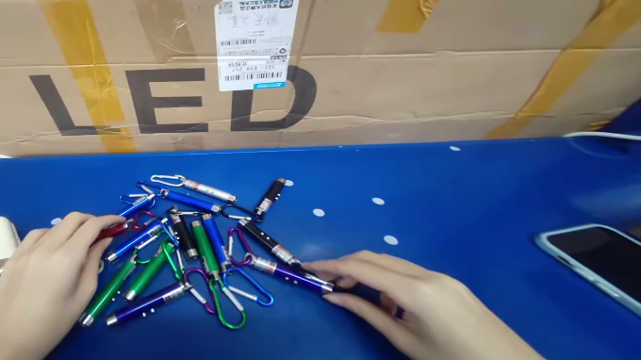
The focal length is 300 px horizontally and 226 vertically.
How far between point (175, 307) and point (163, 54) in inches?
11.84

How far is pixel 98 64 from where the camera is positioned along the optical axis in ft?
0.767

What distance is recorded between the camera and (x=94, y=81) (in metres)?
0.249

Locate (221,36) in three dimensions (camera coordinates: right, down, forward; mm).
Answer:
(-82, -180, 253)

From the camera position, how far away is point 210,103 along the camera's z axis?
33.0 cm

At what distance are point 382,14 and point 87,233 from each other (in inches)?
14.18

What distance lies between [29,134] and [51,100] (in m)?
0.089

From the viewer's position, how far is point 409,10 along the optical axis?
29.5cm

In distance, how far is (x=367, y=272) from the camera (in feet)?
0.822

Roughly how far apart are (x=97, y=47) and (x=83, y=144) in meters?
0.192

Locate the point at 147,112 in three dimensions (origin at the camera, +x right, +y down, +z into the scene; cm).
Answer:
(-19.6, -10.0, 31.3)

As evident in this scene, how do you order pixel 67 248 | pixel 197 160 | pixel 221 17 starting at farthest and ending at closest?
1. pixel 197 160
2. pixel 221 17
3. pixel 67 248

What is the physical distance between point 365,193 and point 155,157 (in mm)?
293

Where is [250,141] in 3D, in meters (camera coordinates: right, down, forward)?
(-0.086, -0.064, 0.410)

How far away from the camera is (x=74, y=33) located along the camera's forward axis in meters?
0.194

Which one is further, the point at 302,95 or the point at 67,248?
the point at 302,95

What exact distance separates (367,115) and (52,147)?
1.418 feet

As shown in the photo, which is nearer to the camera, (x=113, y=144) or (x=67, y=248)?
(x=67, y=248)

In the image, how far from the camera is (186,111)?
1.090ft

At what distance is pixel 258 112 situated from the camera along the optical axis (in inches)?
14.44

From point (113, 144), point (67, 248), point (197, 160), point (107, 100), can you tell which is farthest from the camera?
point (197, 160)

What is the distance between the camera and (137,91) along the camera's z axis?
28.1 cm

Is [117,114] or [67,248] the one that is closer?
[67,248]
